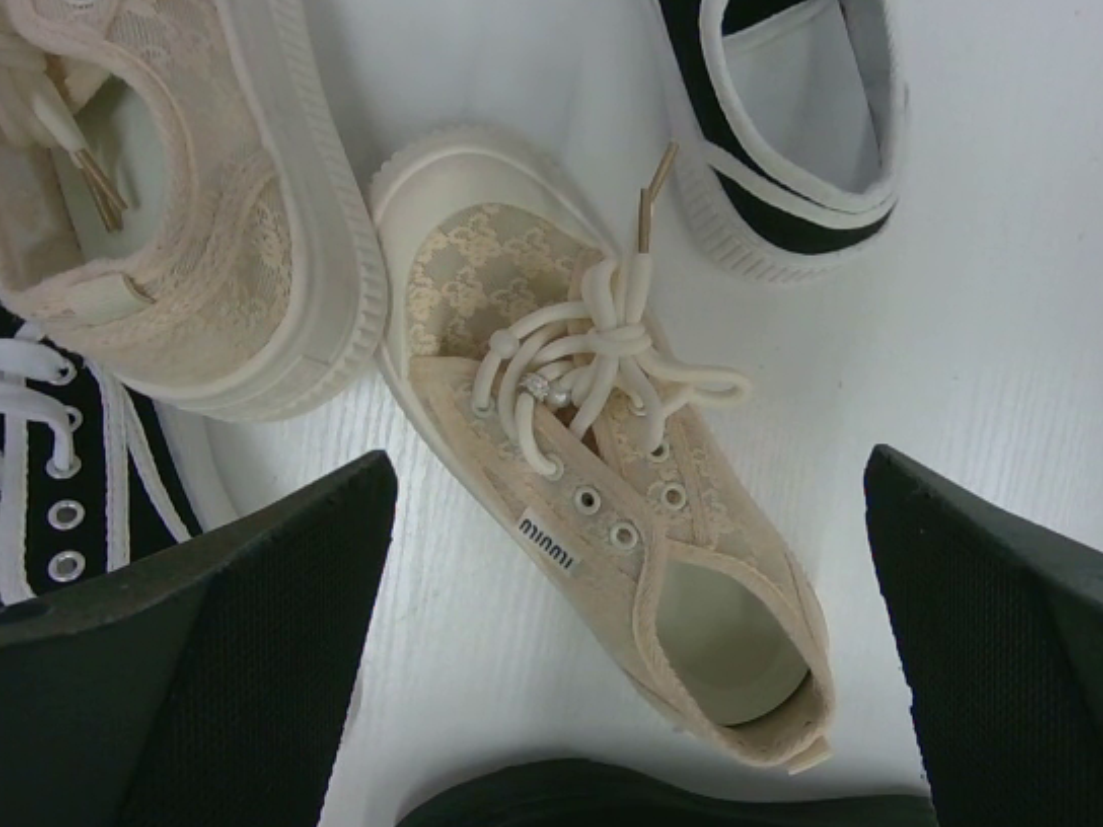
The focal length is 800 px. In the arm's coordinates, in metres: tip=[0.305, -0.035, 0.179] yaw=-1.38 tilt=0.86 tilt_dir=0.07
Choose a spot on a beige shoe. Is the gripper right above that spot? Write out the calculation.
Beige shoe: at (524, 357)
Where the gripper would land: (582, 418)
Error right in the image ~ -0.018 m
Error up in the image ~ 0.020 m
Image right, in the arm's axes = (cos(yaw), sin(yaw)) = (cos(-1.38), sin(-1.38)) = (0.190, -0.982)
Image up, in the arm's axes = (-sin(yaw), cos(yaw)) = (0.982, 0.190)
Move = error right * image right + error up * image up = -0.018 * (0.190, -0.982) + 0.020 * (0.982, 0.190) = (0.016, 0.021) m
Target = tip + move = (0.305, -0.035) + (0.016, 0.021) = (0.321, -0.014) m
Length of the move = sqrt(0.016**2 + 0.021**2) = 0.026 m
Lined up (within 0.02 m)? 0.026 >= 0.02, so no
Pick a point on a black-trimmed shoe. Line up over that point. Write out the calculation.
Black-trimmed shoe: at (785, 90)
Where the gripper would land: (582, 418)
Error right in the image ~ 0.080 m
Error up in the image ~ 0.118 m
Image right, in the arm's axes = (cos(yaw), sin(yaw)) = (cos(-1.38), sin(-1.38)) = (0.190, -0.982)
Image up, in the arm's axes = (-sin(yaw), cos(yaw)) = (0.982, 0.190)
Move = error right * image right + error up * image up = 0.080 * (0.190, -0.982) + 0.118 * (0.982, 0.190) = (0.131, -0.056) m
Target = tip + move = (0.305, -0.035) + (0.131, -0.056) = (0.436, -0.091) m
Length of the move = sqrt(0.131**2 + (-0.056)**2) = 0.142 m
Lined up to begin with (within 0.02 m)? 0.142 >= 0.02, so no
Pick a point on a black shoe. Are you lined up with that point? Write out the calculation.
Black shoe: at (568, 803)
Where the gripper would land: (582, 418)
Error right in the image ~ -0.004 m
Error up in the image ~ -0.151 m
Image right, in the arm's axes = (cos(yaw), sin(yaw)) = (cos(-1.38), sin(-1.38)) = (0.190, -0.982)
Image up, in the arm's axes = (-sin(yaw), cos(yaw)) = (0.982, 0.190)
Move = error right * image right + error up * image up = -0.004 * (0.190, -0.982) + (-0.151) * (0.982, 0.190) = (-0.149, -0.025) m
Target = tip + move = (0.305, -0.035) + (-0.149, -0.025) = (0.156, -0.060) m
Length of the move = sqrt((-0.149)**2 + (-0.025)**2) = 0.151 m
Lined up (within 0.02 m)? 0.151 >= 0.02, so no
